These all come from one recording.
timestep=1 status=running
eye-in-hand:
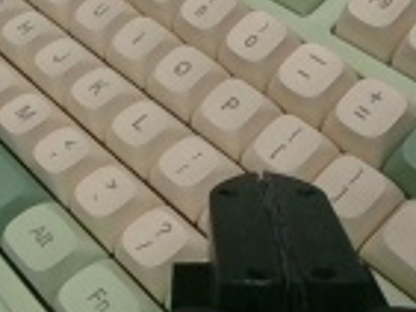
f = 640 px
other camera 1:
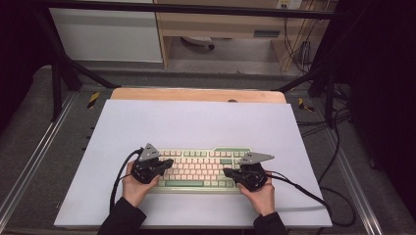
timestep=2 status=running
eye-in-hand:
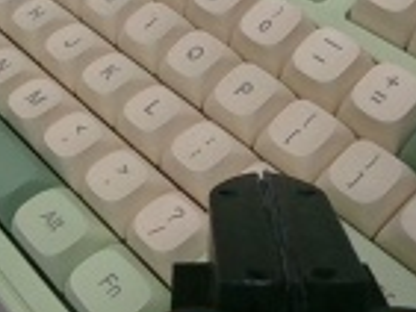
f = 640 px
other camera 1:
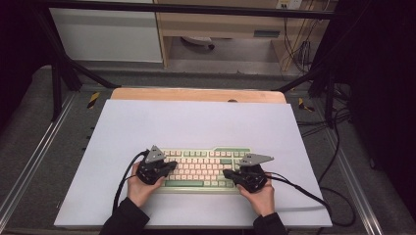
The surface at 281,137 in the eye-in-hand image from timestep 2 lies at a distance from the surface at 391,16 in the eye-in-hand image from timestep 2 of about 4.3 centimetres.
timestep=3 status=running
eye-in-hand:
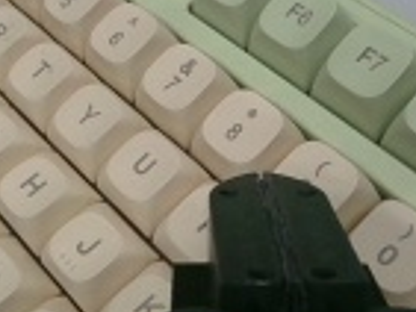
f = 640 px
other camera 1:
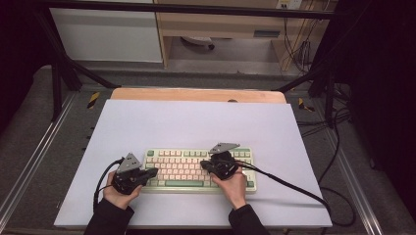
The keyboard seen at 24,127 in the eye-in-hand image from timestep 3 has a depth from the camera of 14.4 centimetres.
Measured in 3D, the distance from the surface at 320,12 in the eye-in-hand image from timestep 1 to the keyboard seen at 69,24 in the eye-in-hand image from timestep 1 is 7.6 centimetres.
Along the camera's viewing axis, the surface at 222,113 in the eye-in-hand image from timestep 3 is 13.0 centimetres out.
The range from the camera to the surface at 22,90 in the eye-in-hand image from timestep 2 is 17.5 centimetres.
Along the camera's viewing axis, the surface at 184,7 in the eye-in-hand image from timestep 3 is 15.7 centimetres out.
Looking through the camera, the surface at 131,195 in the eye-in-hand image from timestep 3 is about 12.8 centimetres away.
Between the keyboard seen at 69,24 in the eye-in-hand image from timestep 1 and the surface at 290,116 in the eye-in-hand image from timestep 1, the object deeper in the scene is the keyboard seen at 69,24 in the eye-in-hand image from timestep 1.
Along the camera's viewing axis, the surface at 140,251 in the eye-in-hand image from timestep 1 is 14.3 centimetres out.
